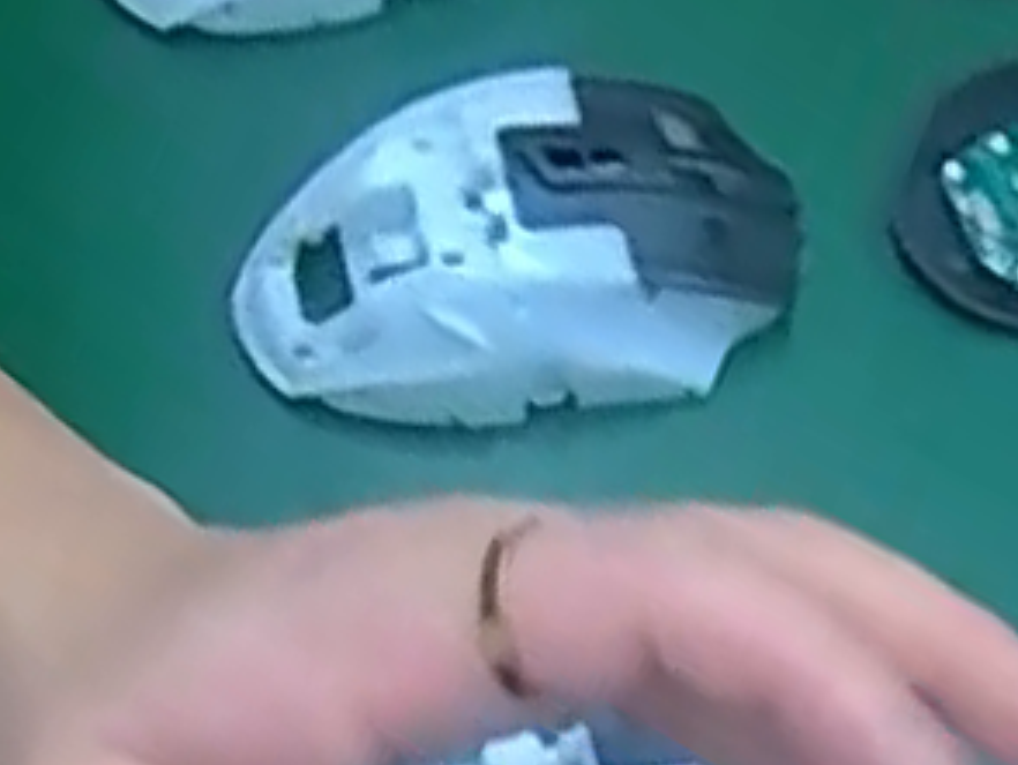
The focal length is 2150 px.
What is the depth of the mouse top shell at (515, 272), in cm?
44.9
